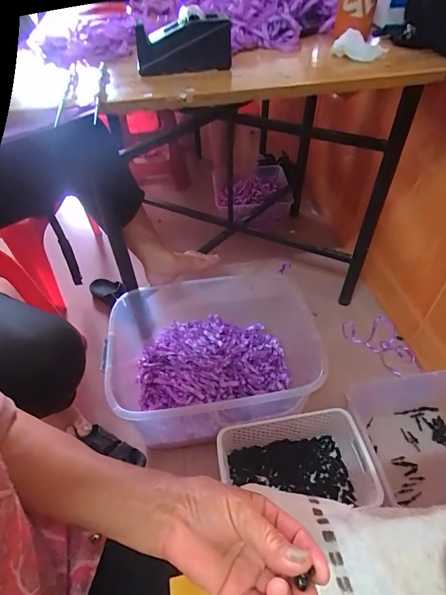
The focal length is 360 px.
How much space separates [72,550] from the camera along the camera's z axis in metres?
0.366

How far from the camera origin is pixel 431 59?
1.789ft

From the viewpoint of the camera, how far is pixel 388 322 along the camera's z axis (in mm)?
1121

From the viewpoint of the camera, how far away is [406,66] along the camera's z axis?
56.2cm

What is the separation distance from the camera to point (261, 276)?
121.9cm

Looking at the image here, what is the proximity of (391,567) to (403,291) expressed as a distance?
986 mm

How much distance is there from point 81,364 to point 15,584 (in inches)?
12.66

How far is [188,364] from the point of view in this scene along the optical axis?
916 mm

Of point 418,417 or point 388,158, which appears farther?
point 418,417

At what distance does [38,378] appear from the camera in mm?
550

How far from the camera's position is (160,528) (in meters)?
0.287

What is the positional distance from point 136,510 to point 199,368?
609 mm

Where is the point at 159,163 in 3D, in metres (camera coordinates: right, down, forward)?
(-0.313, -0.660, 1.779)

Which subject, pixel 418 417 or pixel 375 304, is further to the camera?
pixel 375 304

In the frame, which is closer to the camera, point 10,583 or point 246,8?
point 10,583

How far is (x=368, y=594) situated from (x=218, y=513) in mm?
157

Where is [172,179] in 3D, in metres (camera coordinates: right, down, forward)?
(-0.252, -0.590, 1.802)

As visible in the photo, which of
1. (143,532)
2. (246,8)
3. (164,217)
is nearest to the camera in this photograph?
(143,532)

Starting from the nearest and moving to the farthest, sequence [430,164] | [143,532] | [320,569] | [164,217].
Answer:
1. [320,569]
2. [143,532]
3. [430,164]
4. [164,217]

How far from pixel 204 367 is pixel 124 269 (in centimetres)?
31.8

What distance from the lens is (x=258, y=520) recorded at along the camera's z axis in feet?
0.899

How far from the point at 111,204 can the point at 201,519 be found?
71.1 centimetres

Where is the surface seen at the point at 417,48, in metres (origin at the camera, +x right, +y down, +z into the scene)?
(0.314, -0.401, 0.582)
